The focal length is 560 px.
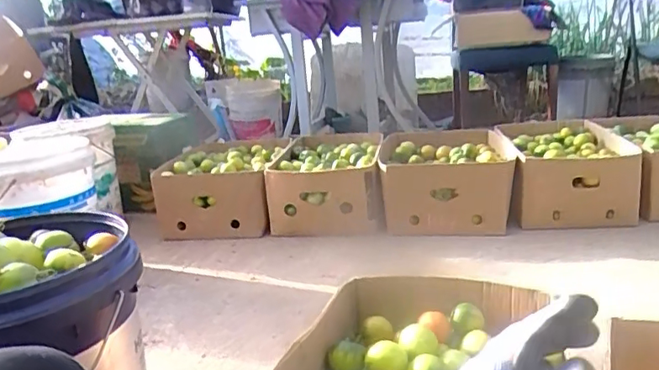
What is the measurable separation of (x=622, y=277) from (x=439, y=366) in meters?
0.827

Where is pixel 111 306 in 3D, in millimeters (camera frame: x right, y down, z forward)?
(-263, 147, 674)

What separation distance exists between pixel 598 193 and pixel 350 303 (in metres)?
0.967

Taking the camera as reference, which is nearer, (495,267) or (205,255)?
(495,267)

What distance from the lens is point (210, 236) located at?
1705 mm

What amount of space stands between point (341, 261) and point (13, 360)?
1.149 meters

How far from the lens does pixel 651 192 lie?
149.5cm

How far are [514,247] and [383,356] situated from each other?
2.814 ft

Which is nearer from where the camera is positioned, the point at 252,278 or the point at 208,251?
the point at 252,278

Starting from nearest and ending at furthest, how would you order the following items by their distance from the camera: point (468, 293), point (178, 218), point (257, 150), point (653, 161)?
point (468, 293) < point (653, 161) < point (178, 218) < point (257, 150)

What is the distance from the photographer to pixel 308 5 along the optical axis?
2.091 m

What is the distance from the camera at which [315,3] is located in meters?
2.015

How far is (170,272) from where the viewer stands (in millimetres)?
1511

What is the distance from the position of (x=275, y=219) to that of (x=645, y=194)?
3.407 ft

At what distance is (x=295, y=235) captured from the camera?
1645 mm

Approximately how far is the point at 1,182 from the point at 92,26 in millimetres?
1394

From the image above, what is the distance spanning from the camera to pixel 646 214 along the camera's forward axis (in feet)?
5.012

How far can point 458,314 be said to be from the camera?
2.830ft

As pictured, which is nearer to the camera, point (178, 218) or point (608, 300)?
point (608, 300)

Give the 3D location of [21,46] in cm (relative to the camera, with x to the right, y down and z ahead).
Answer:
(-132.8, -59.6, 240.9)

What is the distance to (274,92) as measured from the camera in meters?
2.744

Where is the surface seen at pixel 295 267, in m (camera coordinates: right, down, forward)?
(-0.088, 0.215, 1.450)

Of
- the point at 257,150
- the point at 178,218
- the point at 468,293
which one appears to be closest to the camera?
the point at 468,293
